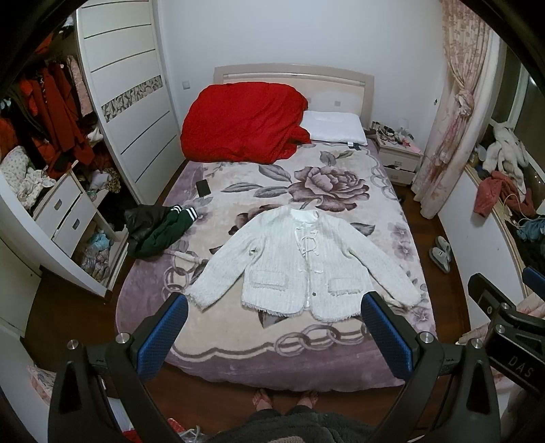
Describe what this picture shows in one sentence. A bedroom seen from above, with a white knitted cardigan spread out on a bed with a floral cover, an open wardrobe full of clothes on the left, and black gripper parts at the right and bottom edges.
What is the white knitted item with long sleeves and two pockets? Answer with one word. Cardigan
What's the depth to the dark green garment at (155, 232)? Around 0.382 metres
